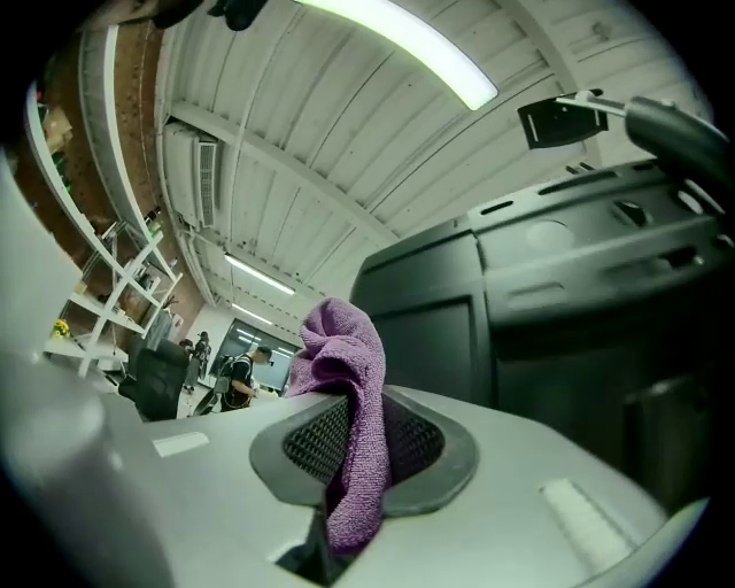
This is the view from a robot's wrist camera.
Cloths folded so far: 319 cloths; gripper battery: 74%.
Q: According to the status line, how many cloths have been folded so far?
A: 319 cloths
Q: Is the spot at pixel (215, 265) nearer the camera than the spot at pixel (287, 142), or is it the reverse?
A: The spot at pixel (287, 142) is in front.
Q: Between the cloth at pixel (348, 389) and the spot at pixel (287, 142), what's the distance?
A: About 187 cm.
Q: Distance of the cloth at pixel (348, 389) from camera < 20 cm? Reply YES or NO.
A: YES
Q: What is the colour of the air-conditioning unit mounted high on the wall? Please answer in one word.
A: White
Q: Which is farther out, the spot at pixel (261, 293) or the spot at pixel (432, 258)?
A: Looks like the spot at pixel (261, 293).
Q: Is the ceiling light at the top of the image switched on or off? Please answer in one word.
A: On
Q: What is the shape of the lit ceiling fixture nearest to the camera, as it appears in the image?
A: A long, curved strip
